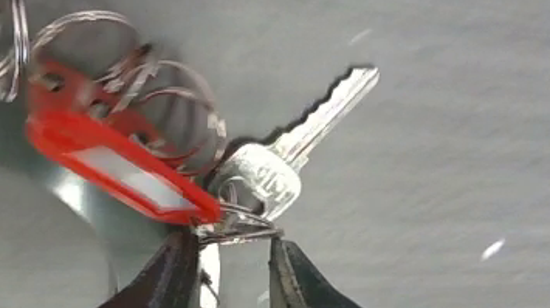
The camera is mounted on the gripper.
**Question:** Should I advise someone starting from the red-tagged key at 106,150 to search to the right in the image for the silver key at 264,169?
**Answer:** yes

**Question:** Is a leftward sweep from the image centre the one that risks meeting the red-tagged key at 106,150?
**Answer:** yes

